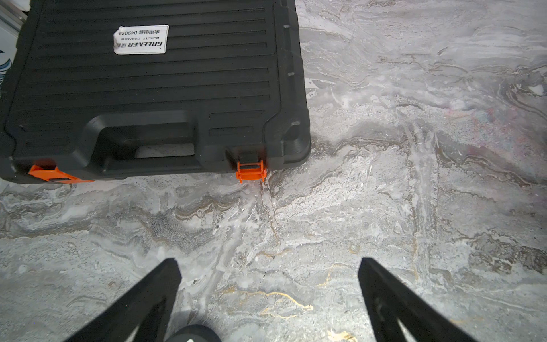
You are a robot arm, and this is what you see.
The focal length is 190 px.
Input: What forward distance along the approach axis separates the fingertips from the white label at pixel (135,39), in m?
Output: It's 0.21m.
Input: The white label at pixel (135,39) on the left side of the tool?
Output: yes
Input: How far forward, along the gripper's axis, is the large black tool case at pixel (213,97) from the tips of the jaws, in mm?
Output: Looks like 154mm.
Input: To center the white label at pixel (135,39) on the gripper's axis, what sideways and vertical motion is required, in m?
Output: Go 0.16m to the left and 0.11m up.
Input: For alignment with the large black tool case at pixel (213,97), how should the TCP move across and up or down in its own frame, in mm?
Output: Go 60mm to the left and 52mm up.
